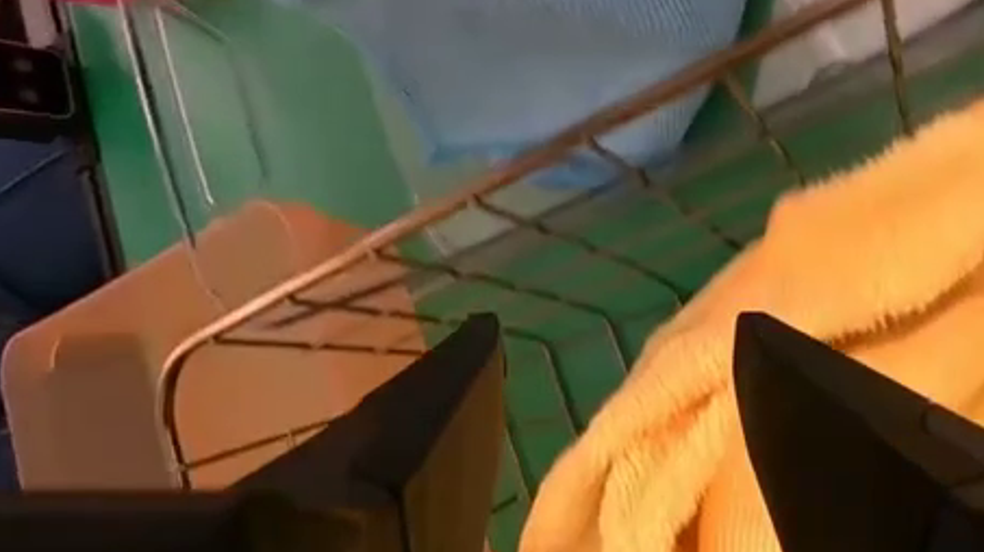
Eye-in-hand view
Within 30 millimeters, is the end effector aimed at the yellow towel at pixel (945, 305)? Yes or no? No
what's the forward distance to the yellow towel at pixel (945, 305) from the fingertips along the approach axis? The remaining forward travel before the fingers are even with the yellow towel at pixel (945, 305) is 48 millimeters.
